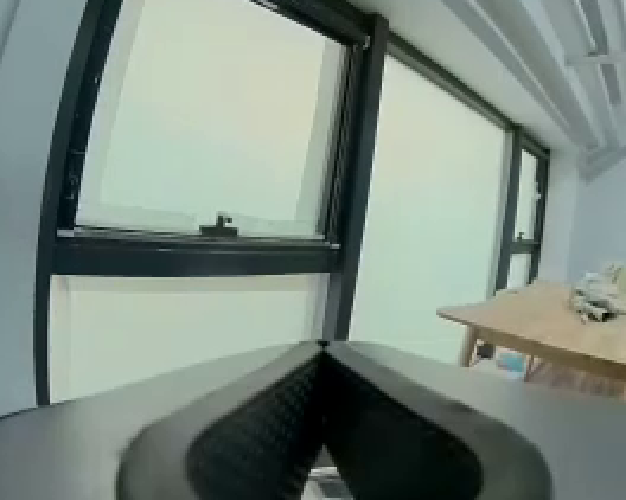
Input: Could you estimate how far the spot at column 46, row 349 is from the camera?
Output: 26.7 in
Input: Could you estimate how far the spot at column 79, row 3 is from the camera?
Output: 14.8 in
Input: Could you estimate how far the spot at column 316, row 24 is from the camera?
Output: 39.1 in
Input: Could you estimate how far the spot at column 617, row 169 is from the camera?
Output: 110.7 in
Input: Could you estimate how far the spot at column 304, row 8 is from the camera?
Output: 36.4 in
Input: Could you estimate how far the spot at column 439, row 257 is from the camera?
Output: 71.8 in
